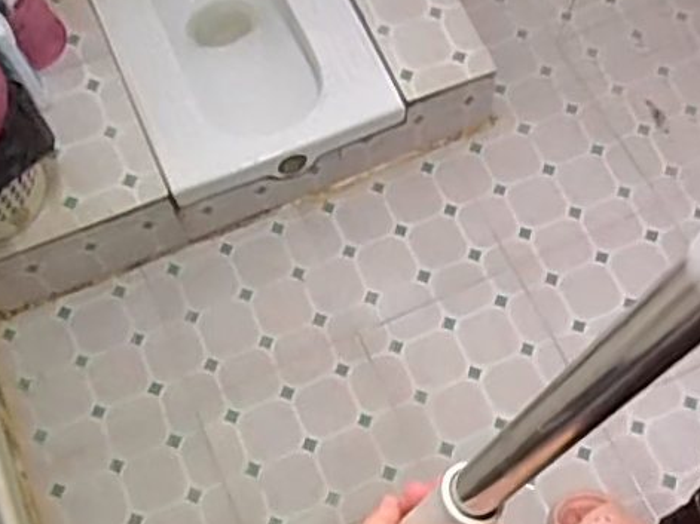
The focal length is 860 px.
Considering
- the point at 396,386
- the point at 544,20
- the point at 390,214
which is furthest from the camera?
the point at 544,20

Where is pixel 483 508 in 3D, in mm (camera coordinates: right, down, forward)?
(64, 117, 392)

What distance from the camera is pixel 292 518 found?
135.0 centimetres

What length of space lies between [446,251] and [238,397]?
45.3 cm

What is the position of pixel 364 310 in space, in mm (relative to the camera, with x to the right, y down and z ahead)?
(28, 90, 1517)

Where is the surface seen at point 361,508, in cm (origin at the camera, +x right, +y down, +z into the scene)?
(2.0, 40.0, 135.1)

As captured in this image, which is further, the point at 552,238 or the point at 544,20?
the point at 544,20

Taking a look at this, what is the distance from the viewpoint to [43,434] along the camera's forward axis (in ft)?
4.797

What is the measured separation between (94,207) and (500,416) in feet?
2.464

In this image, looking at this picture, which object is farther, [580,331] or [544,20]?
[544,20]

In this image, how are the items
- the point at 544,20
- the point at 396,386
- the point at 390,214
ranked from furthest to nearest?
the point at 544,20, the point at 390,214, the point at 396,386

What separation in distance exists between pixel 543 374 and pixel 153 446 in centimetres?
67.3

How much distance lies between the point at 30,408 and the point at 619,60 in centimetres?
130.7

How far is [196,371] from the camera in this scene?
4.892ft

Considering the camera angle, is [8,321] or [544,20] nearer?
[8,321]

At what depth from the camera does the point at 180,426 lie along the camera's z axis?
1.452 m

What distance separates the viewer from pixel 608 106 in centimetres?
170.6

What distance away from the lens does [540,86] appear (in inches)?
68.32

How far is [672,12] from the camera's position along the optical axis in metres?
1.834

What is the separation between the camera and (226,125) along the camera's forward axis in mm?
1566

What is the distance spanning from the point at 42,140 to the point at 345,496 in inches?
27.73

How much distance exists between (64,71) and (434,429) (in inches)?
34.93

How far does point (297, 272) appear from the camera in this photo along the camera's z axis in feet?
5.118
